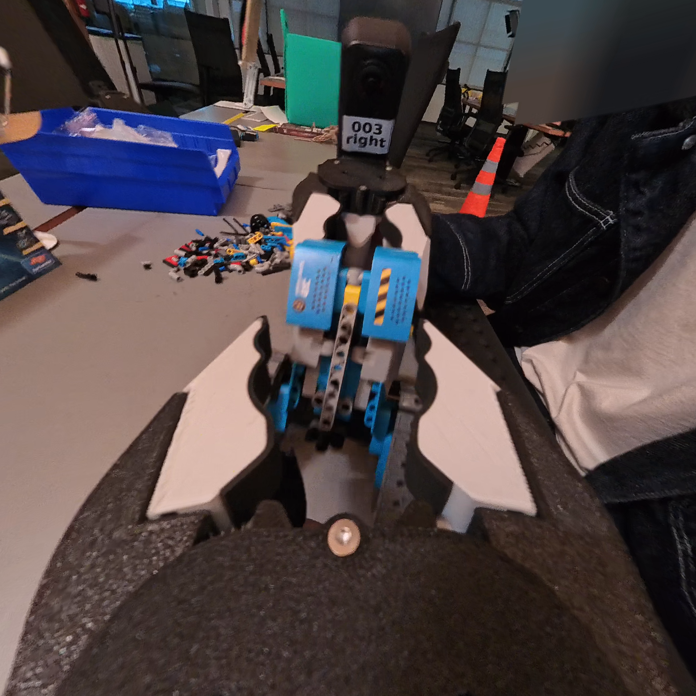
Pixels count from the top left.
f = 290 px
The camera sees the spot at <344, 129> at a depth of 22.8 cm.
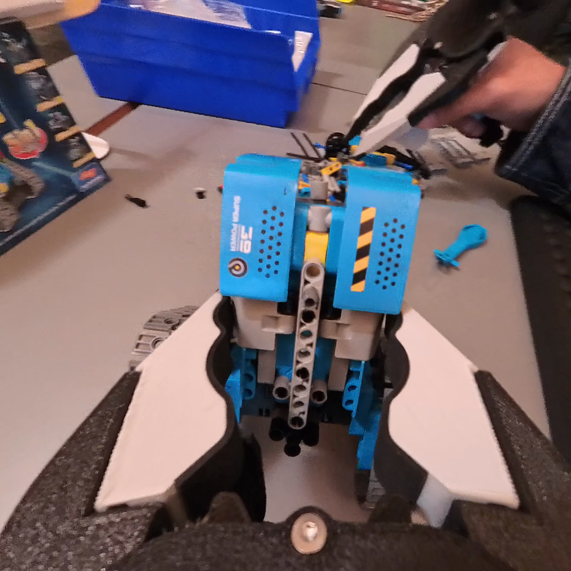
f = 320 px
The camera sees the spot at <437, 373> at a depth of 8.3 cm.
